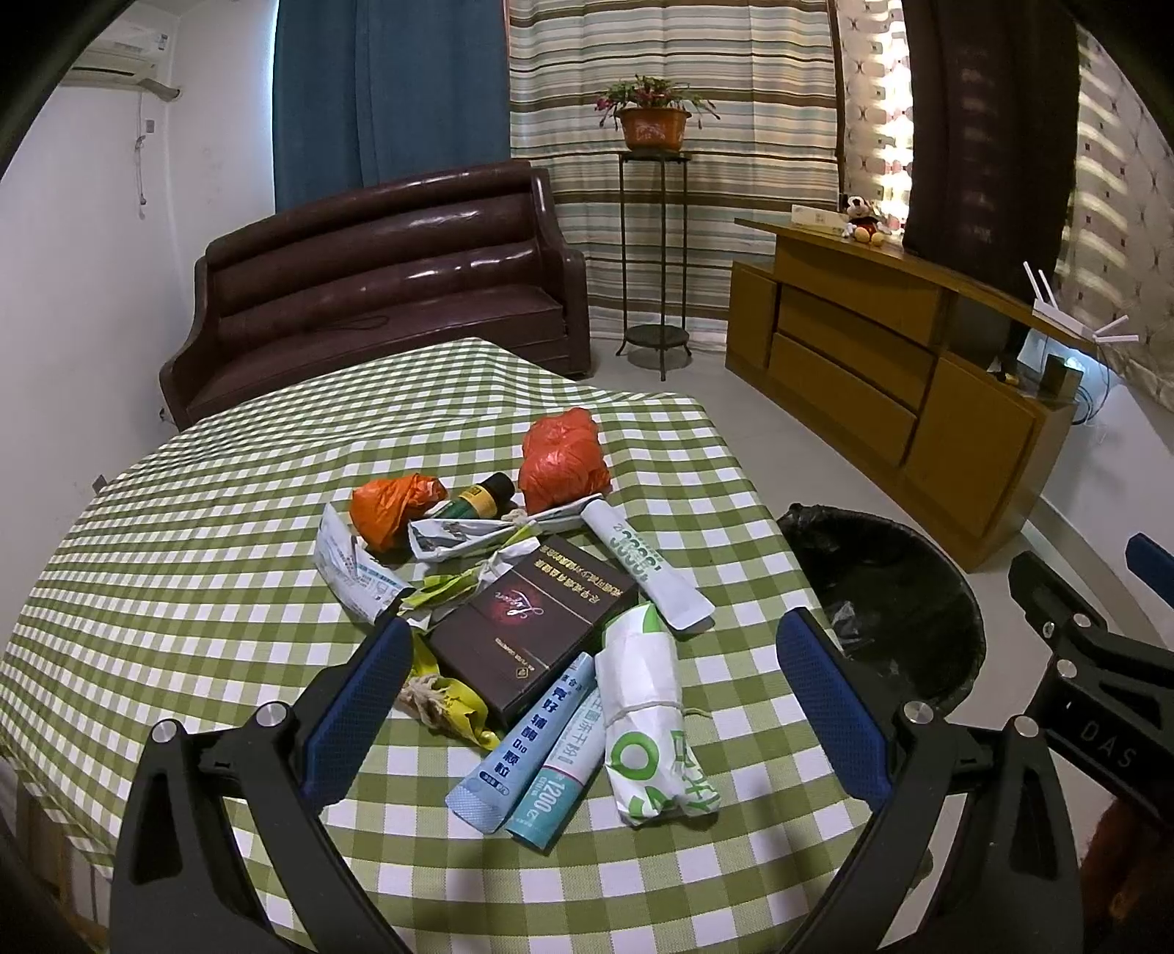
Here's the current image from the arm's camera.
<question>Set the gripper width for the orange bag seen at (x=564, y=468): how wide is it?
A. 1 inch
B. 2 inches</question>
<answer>B. 2 inches</answer>
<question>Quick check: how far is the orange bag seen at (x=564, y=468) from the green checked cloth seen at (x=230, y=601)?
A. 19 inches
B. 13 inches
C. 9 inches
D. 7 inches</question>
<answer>C. 9 inches</answer>
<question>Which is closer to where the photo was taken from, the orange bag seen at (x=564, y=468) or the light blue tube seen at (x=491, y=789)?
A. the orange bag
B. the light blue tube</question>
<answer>B. the light blue tube</answer>
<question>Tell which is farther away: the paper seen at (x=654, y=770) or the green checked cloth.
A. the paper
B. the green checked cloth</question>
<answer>B. the green checked cloth</answer>
